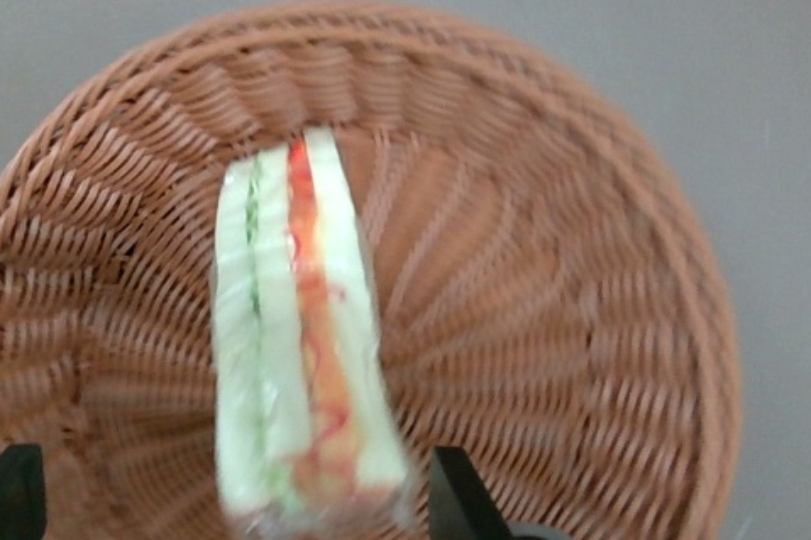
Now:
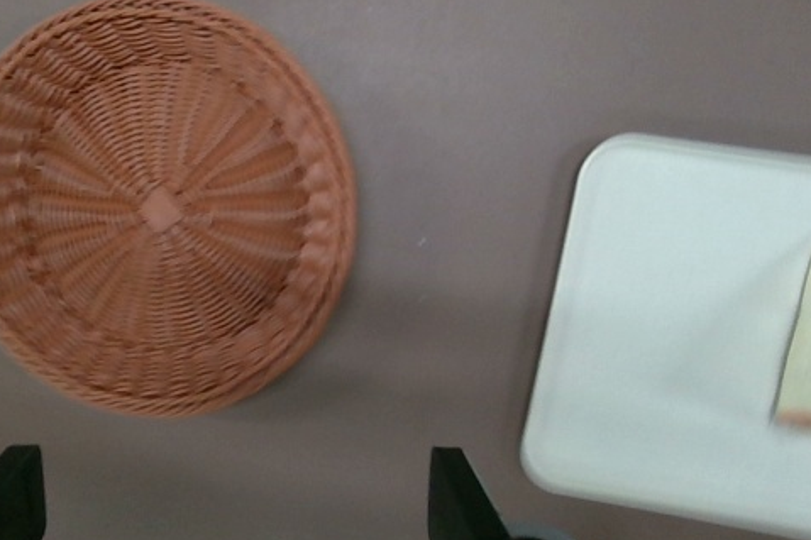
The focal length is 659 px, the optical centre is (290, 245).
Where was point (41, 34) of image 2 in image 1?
[220, 36]
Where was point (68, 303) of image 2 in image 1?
[118, 498]
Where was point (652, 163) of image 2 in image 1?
out of view
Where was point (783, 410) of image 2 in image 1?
out of view
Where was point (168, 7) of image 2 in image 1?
[480, 48]
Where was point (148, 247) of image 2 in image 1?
hidden
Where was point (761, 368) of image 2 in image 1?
out of view
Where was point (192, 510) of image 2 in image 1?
out of view
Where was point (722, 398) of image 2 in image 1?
out of view
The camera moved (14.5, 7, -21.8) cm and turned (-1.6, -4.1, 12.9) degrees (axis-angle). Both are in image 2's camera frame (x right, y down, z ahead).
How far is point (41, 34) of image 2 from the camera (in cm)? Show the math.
Match in image 1: (220, 36)
Lens distortion: small
With the camera's turn undone = (220, 36) rotated by (1.6, 4.1, -12.9) degrees = (220, 33)
Disparity in x = 220 − 41 = 179 px
Pixels from centre = 220 − 290 = -70 px
Depth = (focal length × move right − pixels from centre × move ahead) / disparity = (659 × 14.5 − (-70) × (-21.8)) / 179 = (9555.5 − 1526) / 179 = 8029.5 / 179 = 44.9 cm
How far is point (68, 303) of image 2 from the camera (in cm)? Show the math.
Match in image 1: (118, 498)
Lens distortion: small
With the camera's turn undone = (118, 498) rotated by (1.6, 4.1, -12.9) degrees = (226, 500)
Disparity in y = 500 − 303 = 197 px
Pixels from centre = 500 − 245 = 255 px
Depth = (focal length × move down − pixels from centre × move ahead) / disparity = (659 × 7 − 255 × (-21.8)) / 197 = (4613 − (-5559)) / 197 = 10172 / 197 = 51.6 cm
